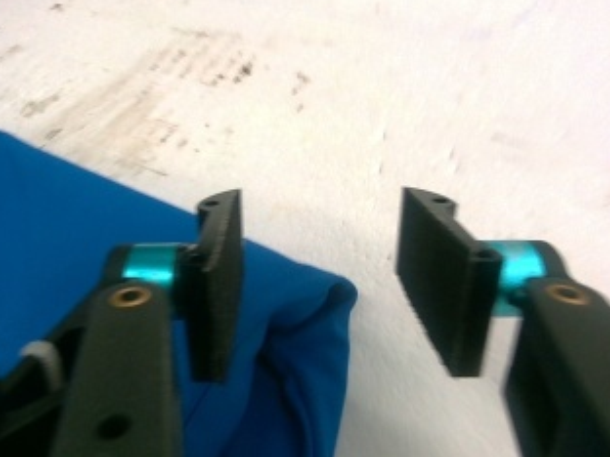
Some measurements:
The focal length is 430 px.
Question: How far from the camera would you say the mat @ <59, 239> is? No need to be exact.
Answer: 16 centimetres

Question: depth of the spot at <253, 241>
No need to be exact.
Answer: 15 centimetres

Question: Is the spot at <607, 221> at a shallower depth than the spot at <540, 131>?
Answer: yes

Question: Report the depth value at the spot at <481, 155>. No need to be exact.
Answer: 17 centimetres

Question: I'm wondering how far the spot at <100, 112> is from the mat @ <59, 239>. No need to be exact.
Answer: 9 centimetres

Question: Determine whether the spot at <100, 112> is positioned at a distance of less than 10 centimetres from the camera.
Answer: no

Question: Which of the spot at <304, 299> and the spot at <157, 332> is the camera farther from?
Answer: the spot at <304, 299>

